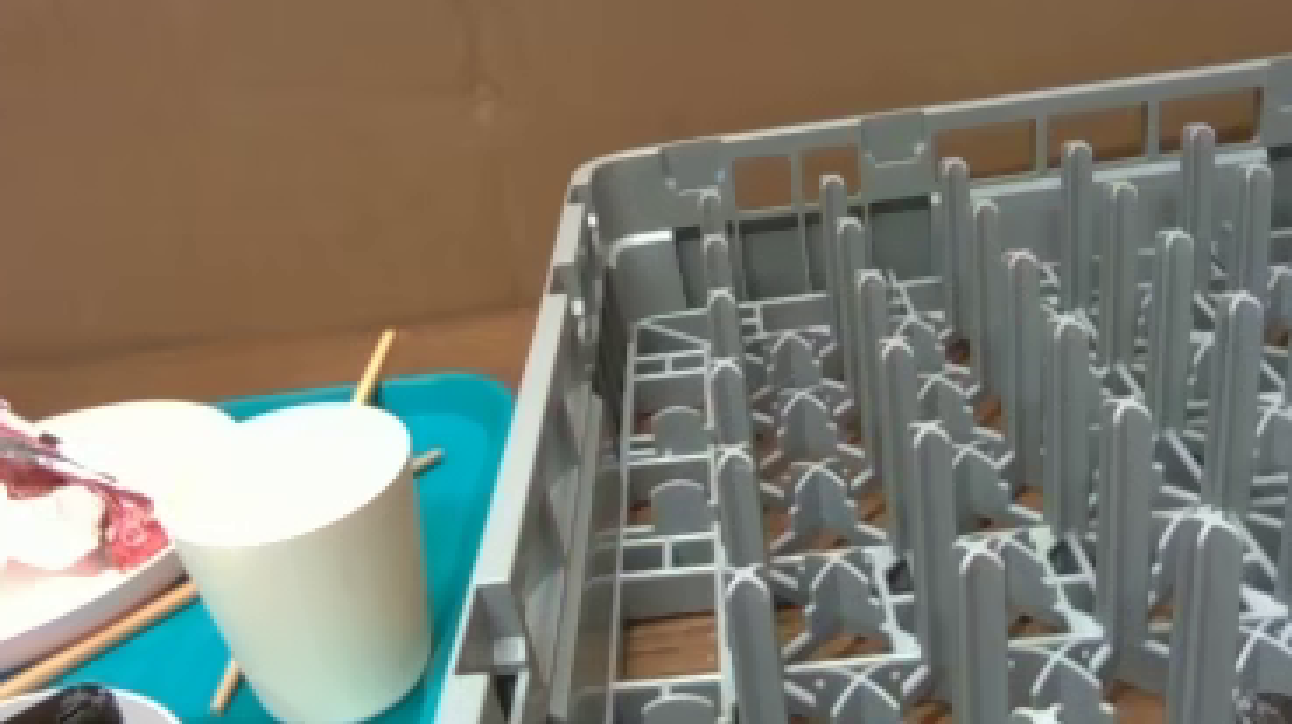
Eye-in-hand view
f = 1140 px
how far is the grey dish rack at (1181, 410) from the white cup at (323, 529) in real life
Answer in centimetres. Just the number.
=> 30.1
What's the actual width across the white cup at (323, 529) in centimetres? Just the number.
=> 6.5
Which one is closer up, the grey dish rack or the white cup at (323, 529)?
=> white cup
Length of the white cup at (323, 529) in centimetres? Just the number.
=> 10.1
